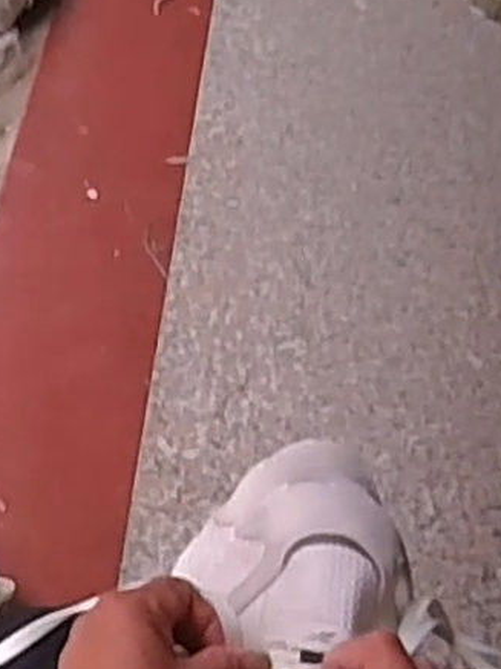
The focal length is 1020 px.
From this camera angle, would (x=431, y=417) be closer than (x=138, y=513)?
No

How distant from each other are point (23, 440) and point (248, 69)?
2.057 ft

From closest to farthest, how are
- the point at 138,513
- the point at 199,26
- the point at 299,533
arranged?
the point at 299,533 → the point at 138,513 → the point at 199,26

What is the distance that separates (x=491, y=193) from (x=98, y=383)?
55.6 cm

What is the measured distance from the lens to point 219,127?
4.266 feet

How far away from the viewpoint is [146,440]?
1027mm

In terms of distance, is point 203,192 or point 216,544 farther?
point 203,192

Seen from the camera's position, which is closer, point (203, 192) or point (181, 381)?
point (181, 381)

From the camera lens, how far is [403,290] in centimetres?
118.8

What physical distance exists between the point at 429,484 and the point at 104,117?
2.006 ft

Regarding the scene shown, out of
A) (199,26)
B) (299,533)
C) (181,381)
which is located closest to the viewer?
(299,533)

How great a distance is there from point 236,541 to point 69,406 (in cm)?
54.9

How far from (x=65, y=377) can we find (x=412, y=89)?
0.640 m

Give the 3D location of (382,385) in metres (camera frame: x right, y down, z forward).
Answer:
(0.140, 0.055, 1.112)

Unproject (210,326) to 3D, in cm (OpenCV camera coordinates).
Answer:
(-4.5, -0.8, 112.2)

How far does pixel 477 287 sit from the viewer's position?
1.213 metres

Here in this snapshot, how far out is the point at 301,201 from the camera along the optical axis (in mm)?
1241

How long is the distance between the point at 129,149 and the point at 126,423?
1.304 feet

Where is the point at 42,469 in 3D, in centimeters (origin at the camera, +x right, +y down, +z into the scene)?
(-20.6, 13.3, 98.7)

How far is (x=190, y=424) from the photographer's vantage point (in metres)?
1.044

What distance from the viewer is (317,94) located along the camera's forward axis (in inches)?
53.01

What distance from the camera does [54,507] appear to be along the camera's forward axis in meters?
0.964

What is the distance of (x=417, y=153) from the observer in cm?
130.9
